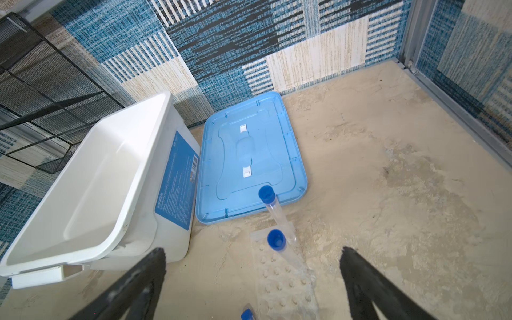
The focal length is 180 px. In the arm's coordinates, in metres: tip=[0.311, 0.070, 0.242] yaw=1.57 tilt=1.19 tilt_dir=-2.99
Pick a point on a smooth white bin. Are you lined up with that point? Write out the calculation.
Smooth white bin: pixel (95, 226)
Spot straight below the gripper: (307, 297)
Offset right in the image ≈ -0.407 m
Offset up in the image ≈ 0.121 m
Image right, in the arm's axes = (cos(yaw), sin(yaw)) = (cos(1.57), sin(1.57)) = (0.001, 1.000)
Image up, in the arm's axes = (-sin(yaw), cos(yaw)) = (-1.000, 0.001)
Move = offset right · image right + offset up · image up = -0.407 · (0.001, 1.000) + 0.121 · (-1.000, 0.001) = (-0.121, -0.407) m
Target = tip + move = (0.311, 0.070) + (-0.121, -0.407) = (0.190, -0.337) m
Length of the move = √((-0.121)² + (-0.407)²) = 0.425 m
Lined up (within 0.02 m)? 0.425 ≥ 0.02, so no
